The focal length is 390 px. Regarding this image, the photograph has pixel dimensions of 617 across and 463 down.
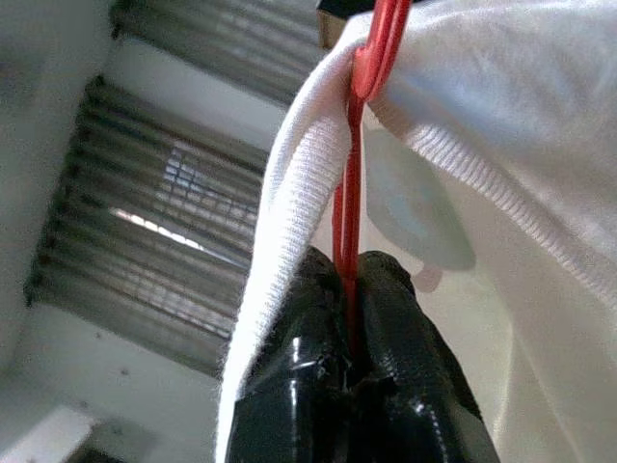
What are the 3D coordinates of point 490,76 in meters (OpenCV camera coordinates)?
(0.039, -0.032, 0.083)

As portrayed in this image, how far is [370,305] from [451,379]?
0.057ft

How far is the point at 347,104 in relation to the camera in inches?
3.02

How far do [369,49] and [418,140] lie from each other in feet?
0.08

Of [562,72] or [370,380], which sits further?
[562,72]

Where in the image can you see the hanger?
(356,175)

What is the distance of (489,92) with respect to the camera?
0.272 feet

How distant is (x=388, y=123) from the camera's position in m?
0.09

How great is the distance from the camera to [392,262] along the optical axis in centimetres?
8.0

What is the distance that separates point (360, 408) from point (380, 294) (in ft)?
0.07

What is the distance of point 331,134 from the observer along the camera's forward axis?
0.07m

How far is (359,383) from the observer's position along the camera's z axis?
6.2 cm

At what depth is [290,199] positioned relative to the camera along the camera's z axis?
0.07 meters

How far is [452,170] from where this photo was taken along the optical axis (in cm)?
8.5

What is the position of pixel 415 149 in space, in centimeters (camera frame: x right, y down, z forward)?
(2.4, -1.7, 8.6)

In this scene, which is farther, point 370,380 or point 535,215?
point 535,215

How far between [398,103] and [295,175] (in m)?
0.03

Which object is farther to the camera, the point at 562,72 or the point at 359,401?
the point at 562,72
